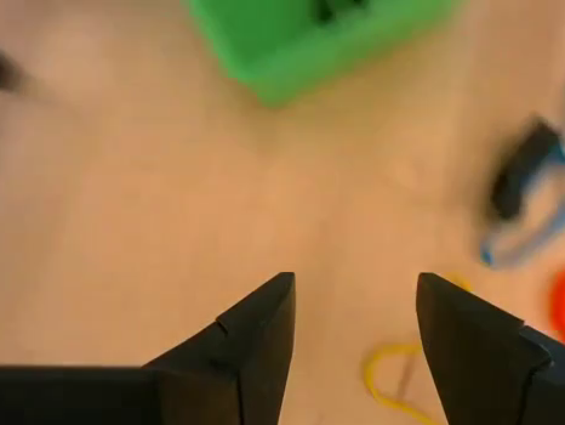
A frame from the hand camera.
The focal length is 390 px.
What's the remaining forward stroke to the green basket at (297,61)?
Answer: ~77 millimetres.
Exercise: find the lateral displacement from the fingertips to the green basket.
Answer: Left: 19 millimetres.
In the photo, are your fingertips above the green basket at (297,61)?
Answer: No.
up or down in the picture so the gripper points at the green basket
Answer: Up.
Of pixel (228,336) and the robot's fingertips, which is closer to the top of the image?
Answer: The robot's fingertips.
